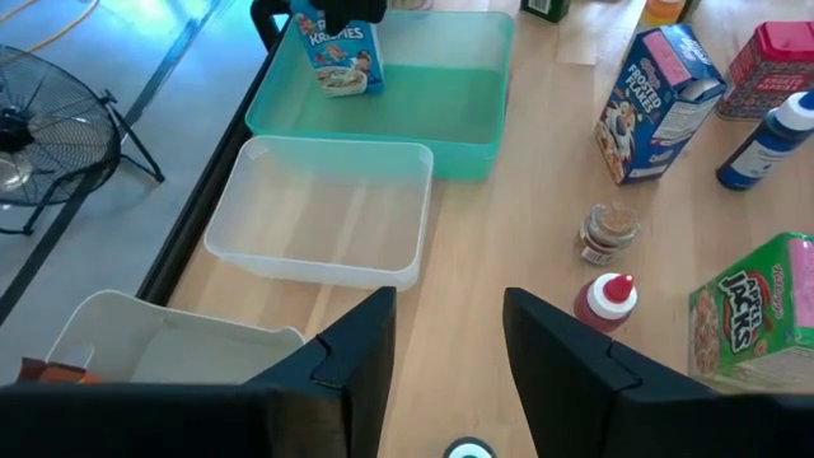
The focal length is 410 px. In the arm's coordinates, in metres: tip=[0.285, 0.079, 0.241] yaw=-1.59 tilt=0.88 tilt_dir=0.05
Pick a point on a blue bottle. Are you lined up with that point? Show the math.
Blue bottle: pixel (784, 129)
Going straight down, the gripper lands at: (453, 417)
Offset right in the picture ≈ 0.274 m
Offset up in the picture ≈ 0.197 m
Picture right, in the arm's axes = (cos(yaw), sin(yaw)) = (cos(-1.59), sin(-1.59)) = (-0.019, -1.000)
Picture up, in the arm's axes = (-sin(yaw), cos(yaw)) = (1.000, -0.019)
Move = offset right × picture right + offset up × picture up = 0.274 × (-0.019, -1.000) + 0.197 × (1.000, -0.019) = (0.192, -0.278) m
Target = tip + move = (0.285, 0.079) + (0.192, -0.278) = (0.477, -0.199) m
Length of the move = √(0.192² + (-0.278)²) = 0.338 m
Lined up (within 0.02 m)? 0.338 ≥ 0.02, so no
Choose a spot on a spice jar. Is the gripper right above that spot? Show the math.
Spice jar: pixel (608, 229)
Going straight down, the gripper lands at: (453, 417)
Offset right in the picture ≈ 0.131 m
Offset up in the picture ≈ 0.129 m
Picture right, in the arm's axes = (cos(yaw), sin(yaw)) = (cos(-1.59), sin(-1.59)) = (-0.019, -1.000)
Picture up, in the arm's axes = (-sin(yaw), cos(yaw)) = (1.000, -0.019)
Move = offset right × picture right + offset up × picture up = 0.131 × (-0.019, -1.000) + 0.129 × (1.000, -0.019) = (0.127, -0.133) m
Target = tip + move = (0.285, 0.079) + (0.127, -0.133) = (0.412, -0.054) m
Length of the move = √(0.127² + (-0.133)²) = 0.184 m
Lined up (within 0.02 m)? 0.184 ≥ 0.02, so no
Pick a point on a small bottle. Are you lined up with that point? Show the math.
Small bottle: pixel (606, 299)
Going straight down, the gripper lands at: (453, 417)
Offset right in the picture ≈ 0.101 m
Offset up in the picture ≈ 0.057 m
Picture right, in the arm's axes = (cos(yaw), sin(yaw)) = (cos(-1.59), sin(-1.59)) = (-0.019, -1.000)
Picture up, in the arm's axes = (-sin(yaw), cos(yaw)) = (1.000, -0.019)
Move = offset right × picture right + offset up × picture up = 0.101 × (-0.019, -1.000) + 0.057 × (1.000, -0.019) = (0.055, -0.102) m
Target = tip + move = (0.285, 0.079) + (0.055, -0.102) = (0.340, -0.023) m
Length of the move = √(0.055² + (-0.102)²) = 0.116 m
Lined up (within 0.02 m)? 0.116 ≥ 0.02, so no
